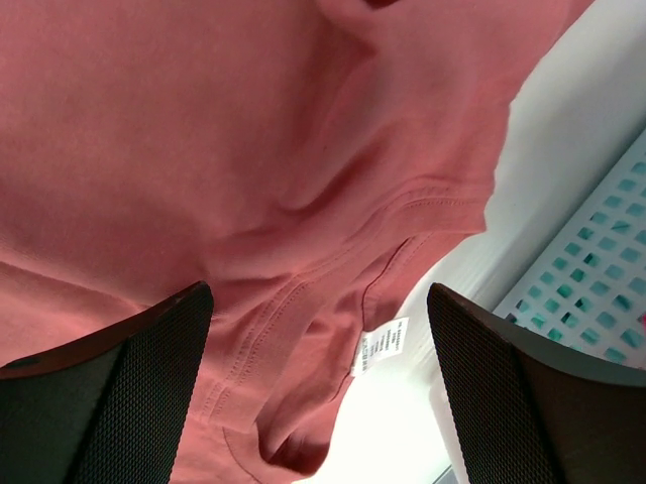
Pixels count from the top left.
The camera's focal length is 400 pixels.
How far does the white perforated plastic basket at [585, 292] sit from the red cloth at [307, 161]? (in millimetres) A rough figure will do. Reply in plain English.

It comes to 157 mm.

